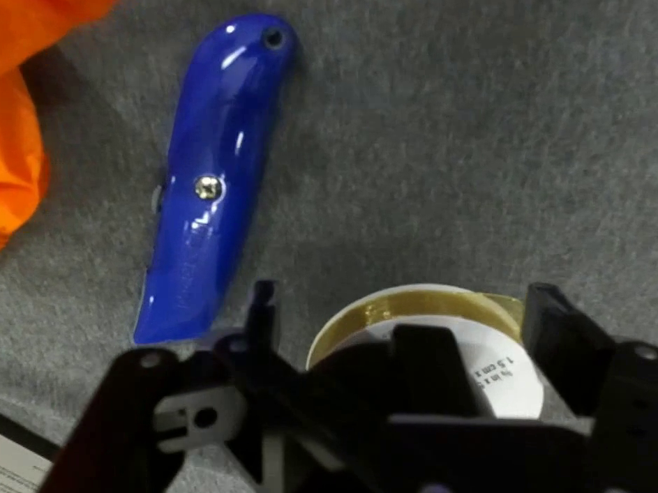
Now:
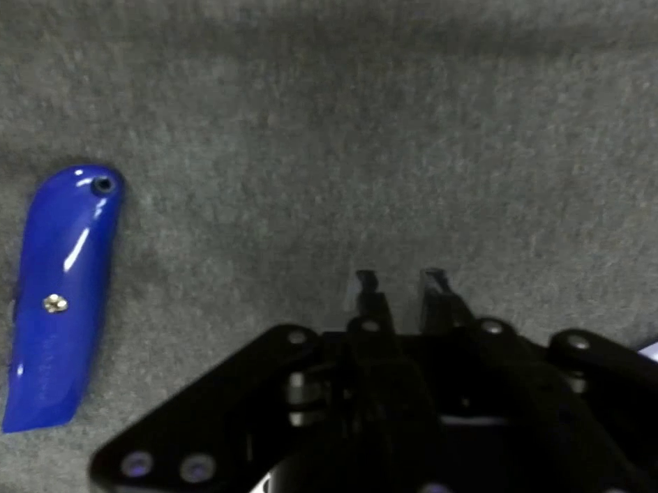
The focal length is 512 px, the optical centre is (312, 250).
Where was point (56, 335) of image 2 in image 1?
[203, 227]
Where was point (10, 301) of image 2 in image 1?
[155, 189]
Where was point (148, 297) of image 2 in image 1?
[302, 190]
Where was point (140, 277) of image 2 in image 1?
[296, 164]
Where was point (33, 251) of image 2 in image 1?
[188, 122]
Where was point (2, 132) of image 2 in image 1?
out of view
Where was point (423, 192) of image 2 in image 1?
[653, 53]
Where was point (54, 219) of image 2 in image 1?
[216, 81]
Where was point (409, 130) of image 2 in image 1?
out of view
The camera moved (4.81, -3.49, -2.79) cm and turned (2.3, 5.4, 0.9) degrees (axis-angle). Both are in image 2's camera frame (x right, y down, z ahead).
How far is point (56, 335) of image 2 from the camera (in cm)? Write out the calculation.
In image 1: (203, 227)
Lens distortion: small
Without the rotation = (203, 227) rotated by (-2.3, -5.4, -0.9) degrees = (151, 249)
Disparity in x = 151 - 56 = 95 px
Pixels from centre = 151 - 312 = -161 px
Depth = (focal length * move right - pixels from centre * move ahead) / disparity = (512 * 4.81 - (-161) * (-2.79)) / 95 = (2462.72 - 449.19) / 95 = 2013.53 / 95 = 21.2 cm
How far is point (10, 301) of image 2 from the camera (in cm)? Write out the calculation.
In image 1: (155, 189)
Lens distortion: small
Without the rotation = (155, 189) rotated by (-2.3, -5.4, -0.9) degrees = (100, 211)
Disparity in x = 100 - 10 = 90 px
Pixels from centre = 100 - 312 = -212 px
Depth = (focal length * move right - pixels from centre * move ahead) / disparity = (512 * 4.81 - (-212) * (-2.79)) / 90 = (2462.72 - 591.48) / 90 = 1871.24 / 90 = 20.8 cm
